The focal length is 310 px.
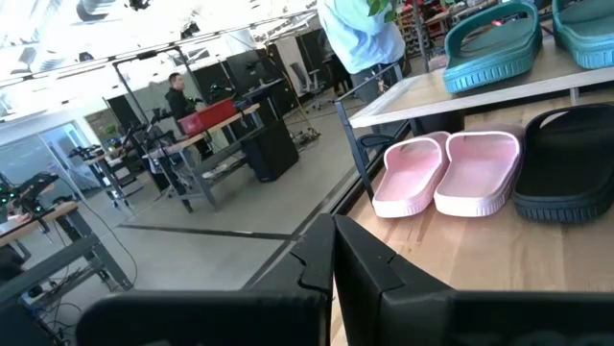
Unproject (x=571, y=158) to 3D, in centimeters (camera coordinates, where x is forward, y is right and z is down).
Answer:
(37.3, 31.8, -2.2)

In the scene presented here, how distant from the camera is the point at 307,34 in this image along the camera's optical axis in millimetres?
5088

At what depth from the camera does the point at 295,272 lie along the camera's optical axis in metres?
0.064

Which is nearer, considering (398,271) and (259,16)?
(398,271)

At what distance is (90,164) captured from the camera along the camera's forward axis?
463.6 cm

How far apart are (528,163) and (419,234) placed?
6.62 inches

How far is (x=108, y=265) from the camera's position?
2518 mm

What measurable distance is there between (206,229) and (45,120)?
3350 millimetres

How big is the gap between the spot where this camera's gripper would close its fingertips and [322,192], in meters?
2.735

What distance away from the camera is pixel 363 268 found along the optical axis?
69mm

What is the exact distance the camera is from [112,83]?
15.138ft

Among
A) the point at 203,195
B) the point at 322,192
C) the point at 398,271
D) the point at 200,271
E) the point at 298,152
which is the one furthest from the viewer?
the point at 298,152

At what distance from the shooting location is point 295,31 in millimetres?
5022

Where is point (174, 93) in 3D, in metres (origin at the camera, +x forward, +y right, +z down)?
(3.860, -1.690, -1.025)

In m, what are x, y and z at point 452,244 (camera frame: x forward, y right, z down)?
(0.353, 0.163, 0.078)

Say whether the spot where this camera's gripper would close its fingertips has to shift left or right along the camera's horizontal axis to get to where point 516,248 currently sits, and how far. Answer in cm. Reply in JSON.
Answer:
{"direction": "right", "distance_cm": 20.0}

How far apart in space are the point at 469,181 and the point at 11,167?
5.606m

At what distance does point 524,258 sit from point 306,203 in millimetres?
2468

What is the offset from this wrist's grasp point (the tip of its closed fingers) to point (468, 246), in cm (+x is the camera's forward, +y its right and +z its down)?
(23.1, 16.5, 5.9)

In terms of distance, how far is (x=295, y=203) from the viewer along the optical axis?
2.832m

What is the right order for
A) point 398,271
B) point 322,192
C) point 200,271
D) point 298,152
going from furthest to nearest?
point 298,152 → point 322,192 → point 200,271 → point 398,271

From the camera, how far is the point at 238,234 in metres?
2.674

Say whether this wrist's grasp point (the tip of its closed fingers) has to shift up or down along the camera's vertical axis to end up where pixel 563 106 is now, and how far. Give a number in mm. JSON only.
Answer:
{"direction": "up", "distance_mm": 147}

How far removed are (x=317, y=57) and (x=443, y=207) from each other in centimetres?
520.3

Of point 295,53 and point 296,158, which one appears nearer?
point 296,158

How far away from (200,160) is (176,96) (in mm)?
934

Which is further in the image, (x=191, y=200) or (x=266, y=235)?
(x=191, y=200)
